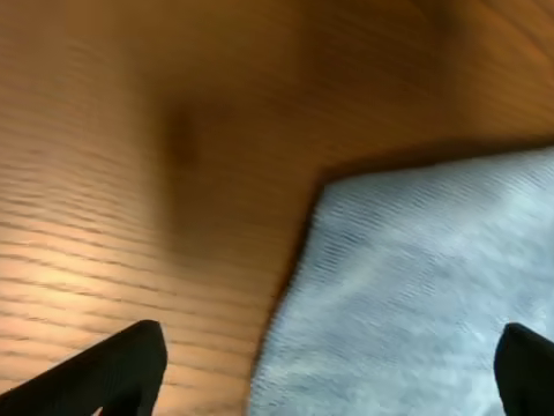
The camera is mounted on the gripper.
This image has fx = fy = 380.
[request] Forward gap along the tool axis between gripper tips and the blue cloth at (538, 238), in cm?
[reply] 10.8
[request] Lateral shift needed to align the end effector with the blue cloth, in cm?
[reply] right: 11.8
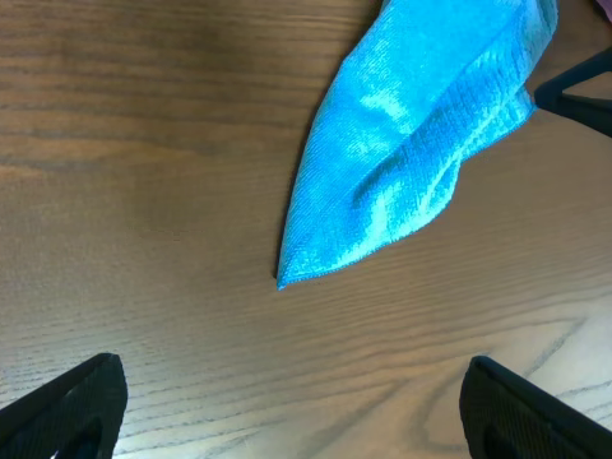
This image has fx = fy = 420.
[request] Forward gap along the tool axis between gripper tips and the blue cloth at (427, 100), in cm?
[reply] 23.7
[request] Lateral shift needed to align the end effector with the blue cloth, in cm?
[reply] right: 9.9
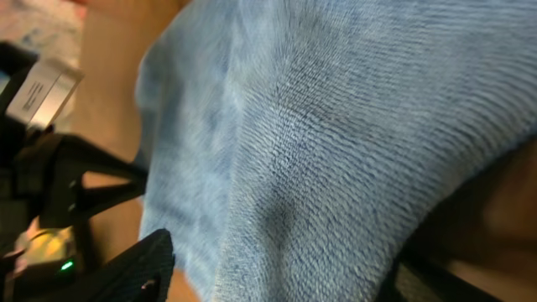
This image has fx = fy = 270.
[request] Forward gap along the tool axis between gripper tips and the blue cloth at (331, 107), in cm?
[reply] 2.7
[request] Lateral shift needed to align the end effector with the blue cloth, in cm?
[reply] right: 2.4
